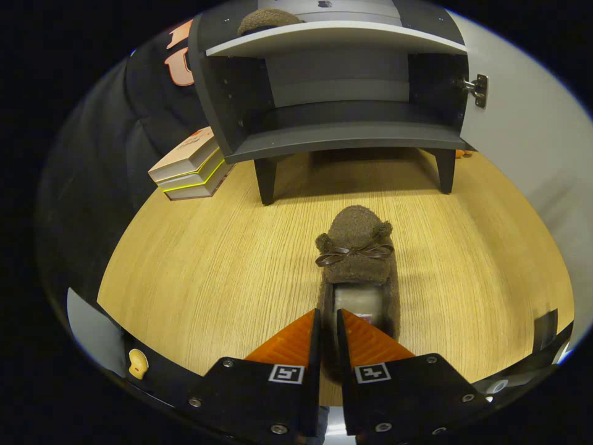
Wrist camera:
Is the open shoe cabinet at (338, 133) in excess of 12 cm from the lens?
Yes.
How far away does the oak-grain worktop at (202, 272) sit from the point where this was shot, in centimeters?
27.5
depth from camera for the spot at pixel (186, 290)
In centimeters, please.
25.8
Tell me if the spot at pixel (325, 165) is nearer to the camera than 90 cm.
Yes.
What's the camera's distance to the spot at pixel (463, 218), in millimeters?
226
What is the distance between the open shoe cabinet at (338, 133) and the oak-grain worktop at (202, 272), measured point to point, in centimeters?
29.5
